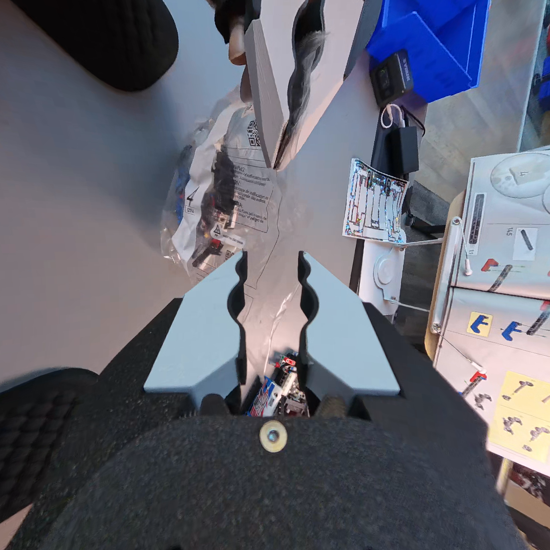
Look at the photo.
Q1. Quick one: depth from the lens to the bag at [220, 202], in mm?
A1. Roughly 173 millimeters from the viewpoint.

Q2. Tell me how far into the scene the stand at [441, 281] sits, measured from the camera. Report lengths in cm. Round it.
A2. I'd say 41 centimeters.

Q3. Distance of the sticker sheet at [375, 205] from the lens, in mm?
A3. 536 millimeters from the camera.

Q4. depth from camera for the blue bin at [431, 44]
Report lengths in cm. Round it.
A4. Estimated at 44 centimeters.

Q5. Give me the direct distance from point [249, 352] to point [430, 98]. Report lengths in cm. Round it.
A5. Best guess: 76 centimeters.

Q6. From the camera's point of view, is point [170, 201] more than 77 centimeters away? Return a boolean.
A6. false

